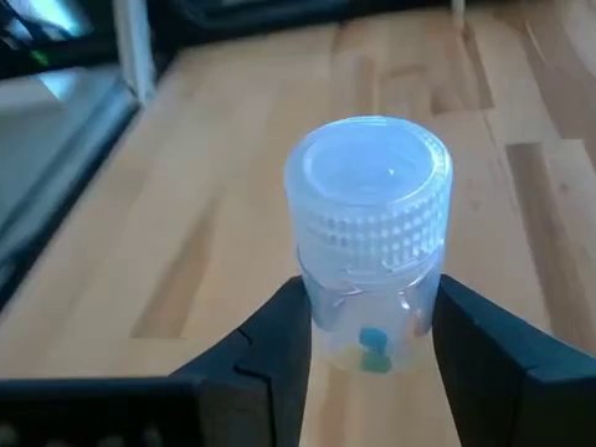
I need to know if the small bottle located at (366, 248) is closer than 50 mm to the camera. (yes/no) no
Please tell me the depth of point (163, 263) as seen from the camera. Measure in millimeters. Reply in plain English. Looking through the camera, point (163, 263) is about 261 mm away.
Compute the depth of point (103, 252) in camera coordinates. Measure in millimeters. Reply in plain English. The range from the camera to point (103, 252) is 284 mm.
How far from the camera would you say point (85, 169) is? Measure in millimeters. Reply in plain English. The camera depth at point (85, 169) is 364 mm.
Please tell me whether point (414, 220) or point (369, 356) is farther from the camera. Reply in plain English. Seen from the camera, of point (414, 220) and point (369, 356) the further one is point (369, 356).
